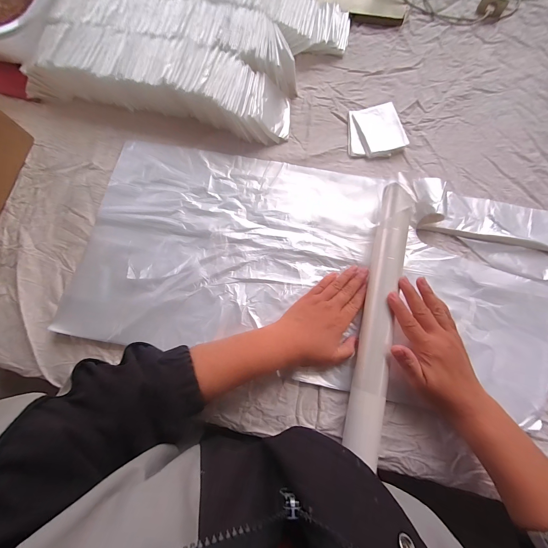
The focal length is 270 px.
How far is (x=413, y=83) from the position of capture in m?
0.456

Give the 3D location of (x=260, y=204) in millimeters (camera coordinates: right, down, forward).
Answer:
(-20, -104, 398)

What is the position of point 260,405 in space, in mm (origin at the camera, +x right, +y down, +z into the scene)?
(-16, 166, 335)

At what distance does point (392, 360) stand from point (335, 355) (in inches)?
2.66

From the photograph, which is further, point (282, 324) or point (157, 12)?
point (157, 12)

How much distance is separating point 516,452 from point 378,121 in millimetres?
452

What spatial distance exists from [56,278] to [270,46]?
46.7 centimetres

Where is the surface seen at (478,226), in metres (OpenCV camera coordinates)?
(0.294, -0.069, 0.383)

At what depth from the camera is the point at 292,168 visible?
41.2 centimetres

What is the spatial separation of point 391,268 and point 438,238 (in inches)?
4.26

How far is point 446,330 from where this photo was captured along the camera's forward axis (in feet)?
1.015

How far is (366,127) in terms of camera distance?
1.388 feet

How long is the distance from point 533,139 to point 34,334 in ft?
2.609

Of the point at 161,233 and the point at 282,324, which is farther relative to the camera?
the point at 161,233

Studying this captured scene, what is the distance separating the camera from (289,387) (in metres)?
0.341

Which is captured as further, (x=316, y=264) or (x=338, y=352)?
(x=316, y=264)

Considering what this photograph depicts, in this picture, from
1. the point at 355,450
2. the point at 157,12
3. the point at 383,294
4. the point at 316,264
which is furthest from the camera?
the point at 157,12

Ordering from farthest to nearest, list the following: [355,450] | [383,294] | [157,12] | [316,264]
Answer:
1. [157,12]
2. [316,264]
3. [383,294]
4. [355,450]

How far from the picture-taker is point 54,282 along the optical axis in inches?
14.85

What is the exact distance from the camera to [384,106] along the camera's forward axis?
1.436 ft

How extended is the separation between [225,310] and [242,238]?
0.106 meters

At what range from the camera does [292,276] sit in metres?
0.371

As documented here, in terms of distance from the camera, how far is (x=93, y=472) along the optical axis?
17.1 centimetres
